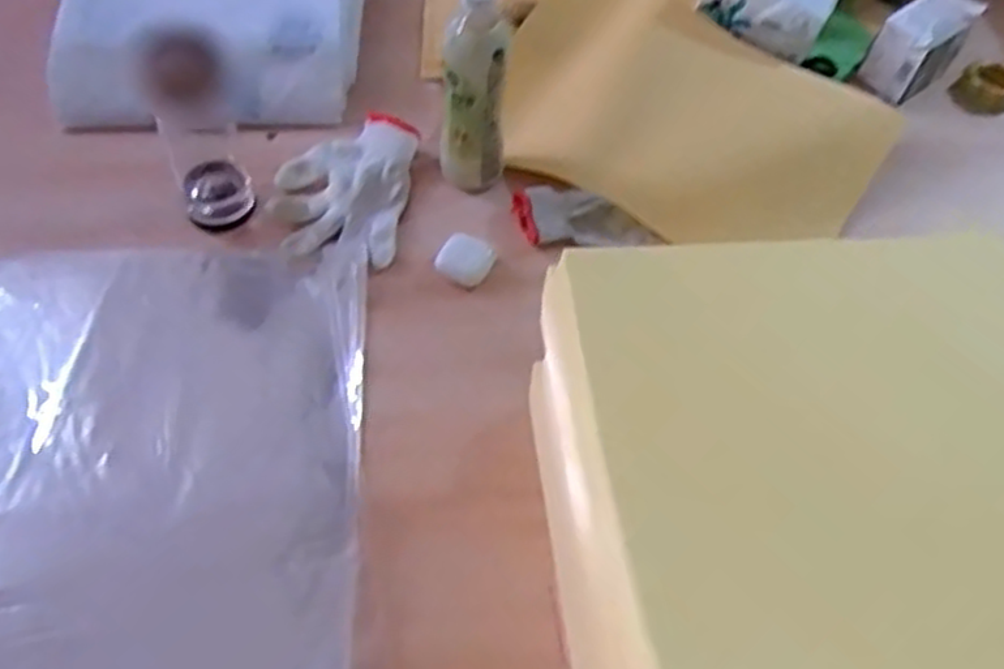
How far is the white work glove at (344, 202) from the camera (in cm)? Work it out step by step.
Opposite edges: (375, 113), (375, 271)
Physical size ≈ 16.0 cm
Size in pixels = 271 − 113 = 158 px
Focal length ≈ 870 px
Depth = focal length × physical size ÷ size in pixels = 870 × 16.0 ÷ 158 = 88.1 cm
